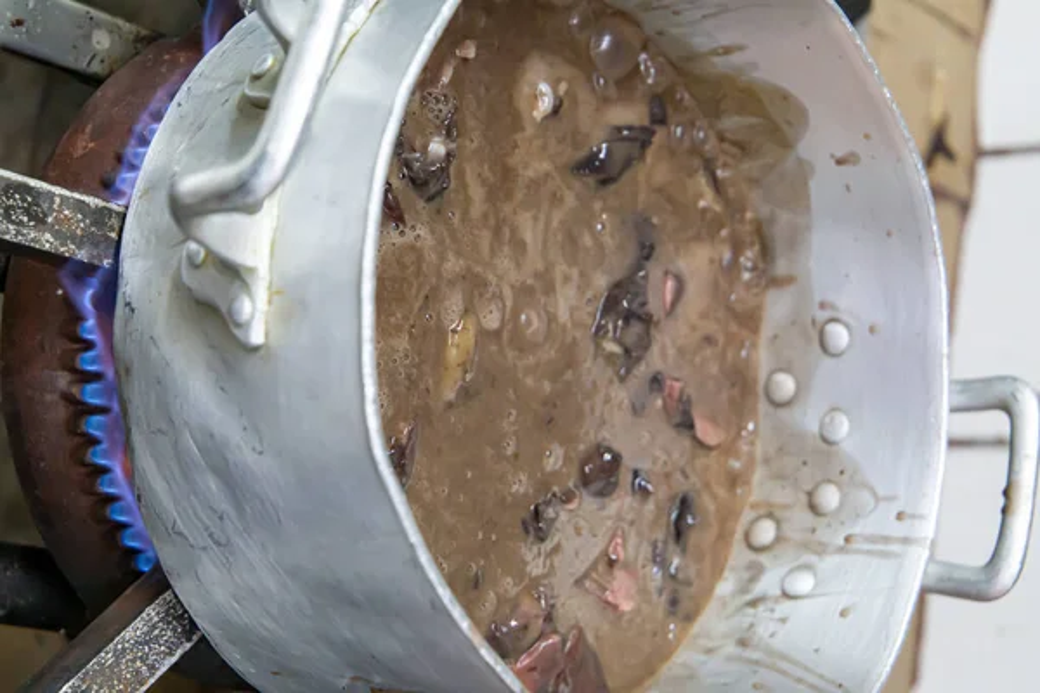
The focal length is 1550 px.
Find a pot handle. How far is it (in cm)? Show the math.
Pixel: (1013, 492)
Edge pixels: (981, 600), (1014, 378)
Size in the image = sqrt((1014 - 981)**2 + (600 - 378)**2) = 224 px
True size ~ 12.0 cm
Depth = focal length * true size / size in the image = 1550 * 12.0 / 224 = 83.0 cm
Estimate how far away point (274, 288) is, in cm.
64.2
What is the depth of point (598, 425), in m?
0.904
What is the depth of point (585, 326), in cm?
89.4
